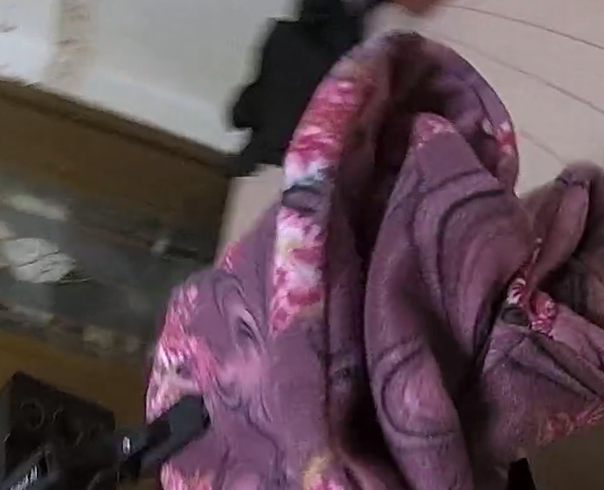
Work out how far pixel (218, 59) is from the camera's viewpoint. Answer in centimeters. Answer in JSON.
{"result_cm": 114.8}
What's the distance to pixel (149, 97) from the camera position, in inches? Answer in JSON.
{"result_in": 51.4}
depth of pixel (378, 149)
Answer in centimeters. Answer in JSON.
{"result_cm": 9.8}
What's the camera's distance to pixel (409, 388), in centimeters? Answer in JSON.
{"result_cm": 7.6}
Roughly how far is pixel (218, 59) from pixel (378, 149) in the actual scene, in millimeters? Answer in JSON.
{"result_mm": 1143}
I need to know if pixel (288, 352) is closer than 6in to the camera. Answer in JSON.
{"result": true}
